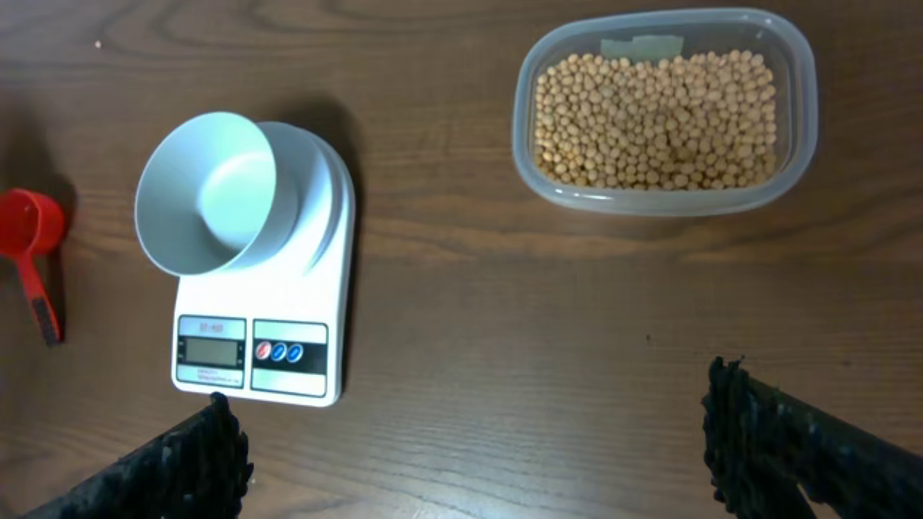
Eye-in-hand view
> Of the two sideways gaps around the display, is the gap to the left border the larger one?
no
> If you faced the camera, which of your ears, left or right, would be nearer to the display?
right
